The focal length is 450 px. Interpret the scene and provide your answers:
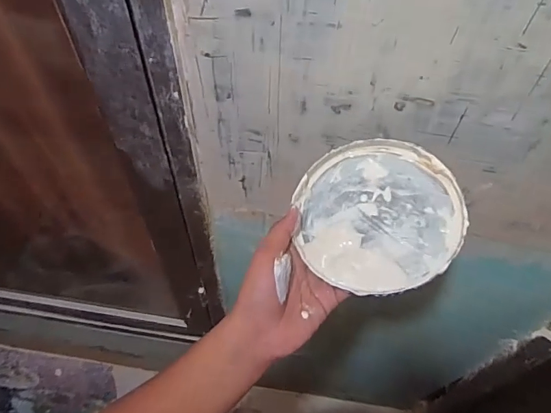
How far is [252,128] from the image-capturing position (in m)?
0.492

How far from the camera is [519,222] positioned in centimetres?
55.9

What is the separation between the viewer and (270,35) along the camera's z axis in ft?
1.297

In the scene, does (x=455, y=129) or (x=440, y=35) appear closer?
(x=440, y=35)

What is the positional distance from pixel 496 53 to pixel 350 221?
0.188 m

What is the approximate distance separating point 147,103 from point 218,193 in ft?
0.508

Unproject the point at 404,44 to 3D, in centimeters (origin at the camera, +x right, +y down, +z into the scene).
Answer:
(11.0, -13.9, 38.2)

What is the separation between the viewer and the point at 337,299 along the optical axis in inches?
15.82

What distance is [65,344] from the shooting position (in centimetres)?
134.7

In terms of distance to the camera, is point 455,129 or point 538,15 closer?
point 538,15

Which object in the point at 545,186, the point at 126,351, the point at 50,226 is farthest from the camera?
the point at 50,226

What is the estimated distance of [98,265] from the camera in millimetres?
1686

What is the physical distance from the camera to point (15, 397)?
136.0 centimetres

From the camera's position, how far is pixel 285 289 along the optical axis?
0.384 metres

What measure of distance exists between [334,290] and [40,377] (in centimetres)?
141.0

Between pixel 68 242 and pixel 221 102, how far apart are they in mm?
1323

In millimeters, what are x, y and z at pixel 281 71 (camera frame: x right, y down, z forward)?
(6, -128, 426)

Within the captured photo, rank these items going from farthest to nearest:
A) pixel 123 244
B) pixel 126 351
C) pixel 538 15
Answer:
pixel 123 244, pixel 126 351, pixel 538 15

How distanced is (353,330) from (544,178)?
53.4 cm

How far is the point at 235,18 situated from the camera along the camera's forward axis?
0.389m

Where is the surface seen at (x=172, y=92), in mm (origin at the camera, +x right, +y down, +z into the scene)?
(-109, -120, 471)

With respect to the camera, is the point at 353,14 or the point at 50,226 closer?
the point at 353,14

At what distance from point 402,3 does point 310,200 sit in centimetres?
18.7
